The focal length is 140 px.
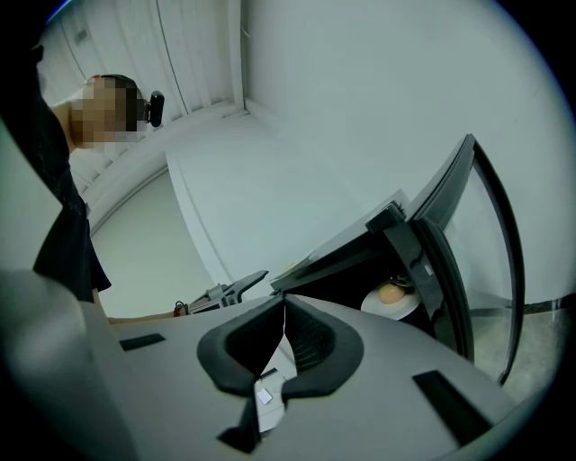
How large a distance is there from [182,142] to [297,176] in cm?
126.5

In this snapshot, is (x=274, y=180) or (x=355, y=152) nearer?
(x=355, y=152)

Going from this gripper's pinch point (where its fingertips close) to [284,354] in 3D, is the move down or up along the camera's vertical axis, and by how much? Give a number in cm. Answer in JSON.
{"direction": "down", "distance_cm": 68.3}

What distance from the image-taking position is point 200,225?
2.656 ft

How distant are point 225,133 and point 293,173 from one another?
0.86 meters

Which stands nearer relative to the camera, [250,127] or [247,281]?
[247,281]

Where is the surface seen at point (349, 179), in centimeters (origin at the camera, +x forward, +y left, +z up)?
(87.6, -42.4, 34.9)

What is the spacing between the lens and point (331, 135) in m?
0.77

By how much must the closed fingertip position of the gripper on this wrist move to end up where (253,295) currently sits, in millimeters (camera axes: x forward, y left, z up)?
(625, 201, -333)

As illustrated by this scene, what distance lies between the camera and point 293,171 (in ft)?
3.41

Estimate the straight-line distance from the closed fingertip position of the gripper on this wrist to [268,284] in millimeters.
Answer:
723

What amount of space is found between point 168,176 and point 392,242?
1.73m

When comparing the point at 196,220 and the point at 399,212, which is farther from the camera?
the point at 196,220

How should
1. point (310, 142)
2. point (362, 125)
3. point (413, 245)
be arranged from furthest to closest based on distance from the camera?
point (310, 142), point (362, 125), point (413, 245)

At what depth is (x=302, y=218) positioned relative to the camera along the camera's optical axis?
3.016 ft

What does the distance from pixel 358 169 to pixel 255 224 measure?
760 mm

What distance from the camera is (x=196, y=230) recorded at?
79.6 cm

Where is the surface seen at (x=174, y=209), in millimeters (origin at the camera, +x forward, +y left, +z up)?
(967, 996, 174)

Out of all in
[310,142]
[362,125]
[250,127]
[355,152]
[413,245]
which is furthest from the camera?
[250,127]

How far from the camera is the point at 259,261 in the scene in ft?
2.63

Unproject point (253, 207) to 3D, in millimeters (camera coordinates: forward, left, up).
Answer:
(905, 244, 150)

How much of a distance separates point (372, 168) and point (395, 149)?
0.18 m

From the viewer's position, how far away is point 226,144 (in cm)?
107.8

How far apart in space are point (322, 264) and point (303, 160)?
3.514 feet

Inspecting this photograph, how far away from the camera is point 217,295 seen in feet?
0.72

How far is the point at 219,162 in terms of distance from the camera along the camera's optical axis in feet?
3.28

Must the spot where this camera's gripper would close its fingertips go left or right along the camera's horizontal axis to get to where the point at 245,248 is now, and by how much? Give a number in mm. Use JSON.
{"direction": "left", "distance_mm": 264}
